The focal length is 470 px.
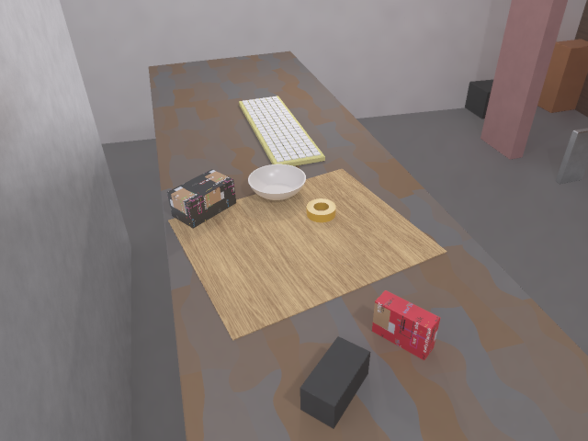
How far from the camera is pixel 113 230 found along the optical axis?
1.86m

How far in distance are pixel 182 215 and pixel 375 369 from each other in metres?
0.50

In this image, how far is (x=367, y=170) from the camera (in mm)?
1130

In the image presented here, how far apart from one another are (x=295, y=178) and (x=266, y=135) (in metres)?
0.24

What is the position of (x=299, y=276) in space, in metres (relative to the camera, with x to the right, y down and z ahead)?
(0.009, 0.098, 0.830)

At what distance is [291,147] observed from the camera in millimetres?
1201

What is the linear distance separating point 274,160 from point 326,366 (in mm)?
641

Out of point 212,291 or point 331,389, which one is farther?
point 212,291

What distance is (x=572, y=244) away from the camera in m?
2.20

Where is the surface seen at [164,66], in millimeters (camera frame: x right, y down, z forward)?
(-500, -596, 1819)

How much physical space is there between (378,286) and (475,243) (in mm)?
229

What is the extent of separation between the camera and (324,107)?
1454 millimetres

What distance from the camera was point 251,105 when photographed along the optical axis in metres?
1.44

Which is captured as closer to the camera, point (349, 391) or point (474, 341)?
point (349, 391)

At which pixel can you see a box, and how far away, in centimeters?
(201, 197), 93.8 centimeters

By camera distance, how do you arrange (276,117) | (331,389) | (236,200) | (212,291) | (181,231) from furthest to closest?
(276,117) > (236,200) > (181,231) > (212,291) > (331,389)

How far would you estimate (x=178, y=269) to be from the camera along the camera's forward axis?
33.67 inches

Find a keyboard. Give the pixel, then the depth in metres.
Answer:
(280, 132), 1.273 metres

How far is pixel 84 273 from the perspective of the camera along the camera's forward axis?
1281mm
